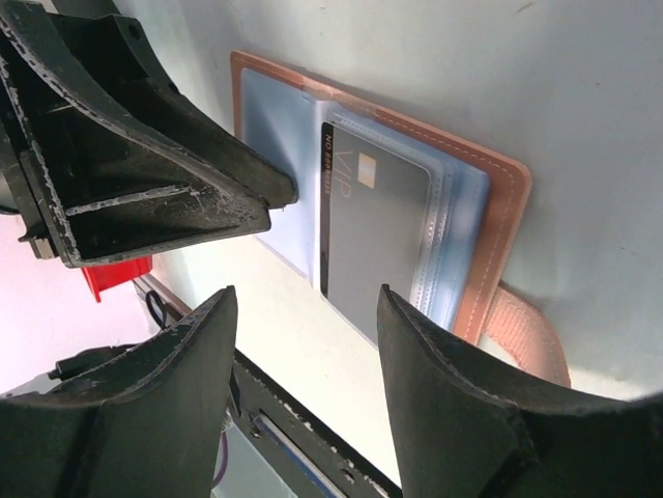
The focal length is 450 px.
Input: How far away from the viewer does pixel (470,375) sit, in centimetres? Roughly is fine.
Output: 8
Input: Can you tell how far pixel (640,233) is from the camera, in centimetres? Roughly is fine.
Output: 11
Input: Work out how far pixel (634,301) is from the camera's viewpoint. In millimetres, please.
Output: 112
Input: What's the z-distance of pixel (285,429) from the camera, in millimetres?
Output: 375
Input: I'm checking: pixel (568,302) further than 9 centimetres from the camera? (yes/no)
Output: Yes
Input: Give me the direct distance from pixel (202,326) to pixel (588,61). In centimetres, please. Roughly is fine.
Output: 11
